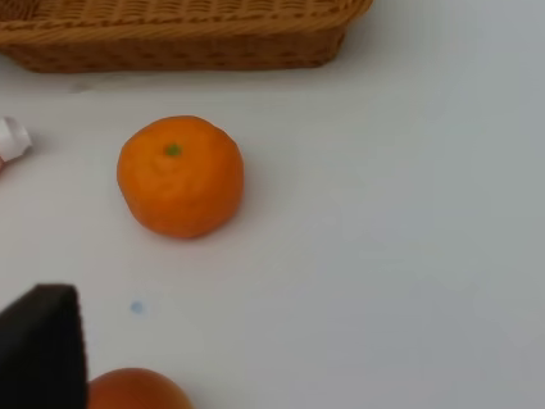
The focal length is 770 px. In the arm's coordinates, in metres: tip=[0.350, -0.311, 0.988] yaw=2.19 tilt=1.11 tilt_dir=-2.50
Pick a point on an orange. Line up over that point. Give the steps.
Orange: pixel (180, 173)
Where the gripper would land: below the picture
Error right in the picture ≈ -0.092 m
Error up in the picture ≈ 0.200 m
Picture right, in the arm's axes = (cos(yaw), sin(yaw)) = (cos(2.19), sin(2.19)) = (-0.580, 0.814)
Picture up, in the arm's axes = (-sin(yaw), cos(yaw)) = (-0.814, -0.580)
Move = error right × picture right + error up × picture up = -0.092 × (-0.580, 0.814) + 0.200 × (-0.814, -0.580) = (-0.109, -0.191) m
Target = tip + move = (0.350, -0.311) + (-0.109, -0.191) = (0.241, -0.502) m
Distance to move = √((-0.109)² + (-0.191)²) = 0.220 m
Lined up before moving (within 0.02 m)? 0.220 ≥ 0.02, so no
